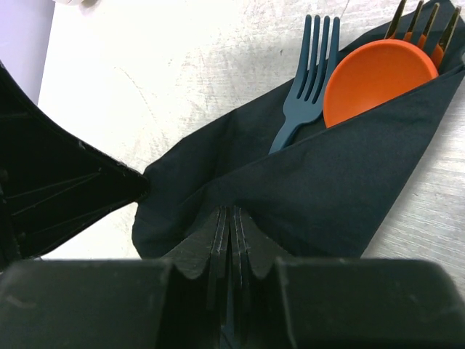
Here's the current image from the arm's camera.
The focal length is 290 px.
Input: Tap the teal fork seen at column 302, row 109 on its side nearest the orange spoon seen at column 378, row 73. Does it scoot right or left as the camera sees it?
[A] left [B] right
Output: A
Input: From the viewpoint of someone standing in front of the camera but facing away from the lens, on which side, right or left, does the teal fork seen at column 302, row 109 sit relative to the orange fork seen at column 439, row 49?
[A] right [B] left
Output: B
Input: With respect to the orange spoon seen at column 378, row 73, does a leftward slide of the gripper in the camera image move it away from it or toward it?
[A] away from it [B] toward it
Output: A
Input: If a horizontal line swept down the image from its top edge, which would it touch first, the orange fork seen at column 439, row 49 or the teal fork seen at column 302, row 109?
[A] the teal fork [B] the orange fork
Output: B
